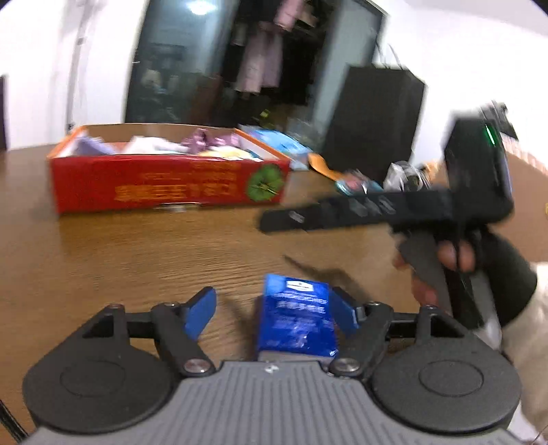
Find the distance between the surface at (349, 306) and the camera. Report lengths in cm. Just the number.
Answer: 10.9
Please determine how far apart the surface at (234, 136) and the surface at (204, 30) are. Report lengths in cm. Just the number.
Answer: 175.8
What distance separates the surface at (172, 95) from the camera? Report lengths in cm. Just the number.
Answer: 172.3
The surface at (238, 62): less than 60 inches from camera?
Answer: no
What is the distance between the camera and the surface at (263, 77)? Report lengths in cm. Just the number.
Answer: 284.5
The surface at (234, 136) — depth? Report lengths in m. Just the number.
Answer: 0.498
